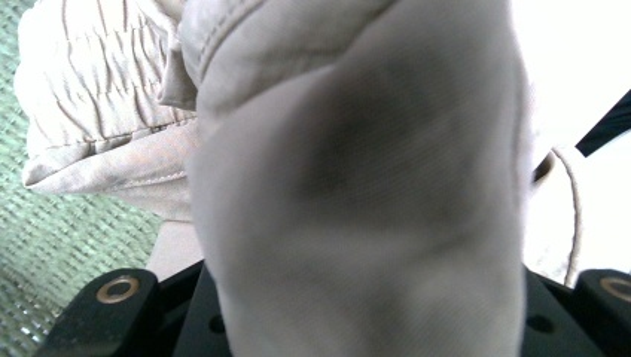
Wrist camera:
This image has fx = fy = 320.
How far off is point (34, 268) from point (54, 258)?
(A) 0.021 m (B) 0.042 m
A
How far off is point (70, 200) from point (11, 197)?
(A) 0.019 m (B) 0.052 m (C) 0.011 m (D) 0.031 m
B
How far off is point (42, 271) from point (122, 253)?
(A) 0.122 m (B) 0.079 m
B
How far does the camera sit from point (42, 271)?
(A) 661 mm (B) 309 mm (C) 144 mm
B
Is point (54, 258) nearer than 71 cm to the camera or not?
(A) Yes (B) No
A
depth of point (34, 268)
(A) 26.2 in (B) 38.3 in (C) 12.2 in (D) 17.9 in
C
